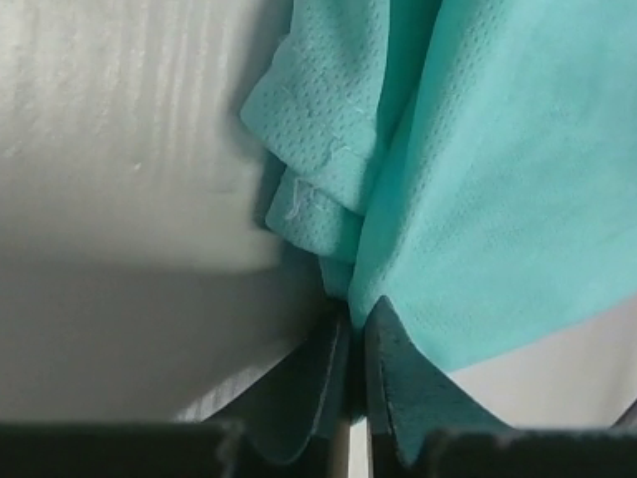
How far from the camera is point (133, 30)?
86 millimetres

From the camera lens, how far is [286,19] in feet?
0.344

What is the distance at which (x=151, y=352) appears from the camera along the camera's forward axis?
0.355 ft

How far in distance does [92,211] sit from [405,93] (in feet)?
0.215

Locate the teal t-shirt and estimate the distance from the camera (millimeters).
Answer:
[559,73], 161 millimeters

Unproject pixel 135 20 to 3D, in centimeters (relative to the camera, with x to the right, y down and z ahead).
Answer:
(-2.4, -2.8, 8.6)

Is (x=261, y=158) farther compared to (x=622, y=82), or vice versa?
(x=622, y=82)

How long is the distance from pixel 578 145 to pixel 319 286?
0.087 meters

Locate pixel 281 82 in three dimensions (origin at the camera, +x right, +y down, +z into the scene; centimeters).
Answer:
(-0.6, -2.6, 10.7)

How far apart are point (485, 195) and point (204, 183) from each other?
0.076 metres

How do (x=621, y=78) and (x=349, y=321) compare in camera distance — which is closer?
(x=349, y=321)

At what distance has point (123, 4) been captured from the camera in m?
0.084

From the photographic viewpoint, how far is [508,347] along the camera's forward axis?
0.609ft

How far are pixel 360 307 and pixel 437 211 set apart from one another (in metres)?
0.029

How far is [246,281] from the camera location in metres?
0.120

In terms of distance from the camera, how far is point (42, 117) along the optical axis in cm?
8.1

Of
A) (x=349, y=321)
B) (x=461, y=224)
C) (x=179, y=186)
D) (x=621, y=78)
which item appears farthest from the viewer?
(x=621, y=78)

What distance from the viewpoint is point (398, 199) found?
4.97 inches
